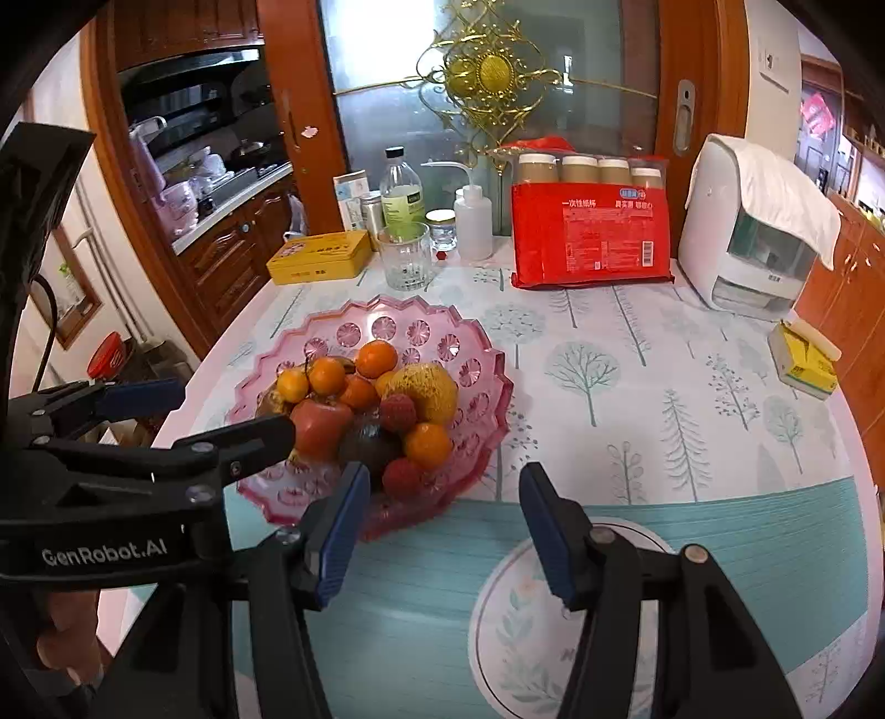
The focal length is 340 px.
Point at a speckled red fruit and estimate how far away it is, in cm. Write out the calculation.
Location: (397, 410)
Edge pixels: (398, 393), (398, 432)
Span in the image = 432 - 393 = 39 px
Actual span ≈ 3.2 cm
Depth = focal length * actual span / span in the image = 340 * 3.2 / 39 = 27.9 cm
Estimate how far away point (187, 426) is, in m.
0.375
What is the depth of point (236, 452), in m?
0.091
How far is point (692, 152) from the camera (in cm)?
39.0
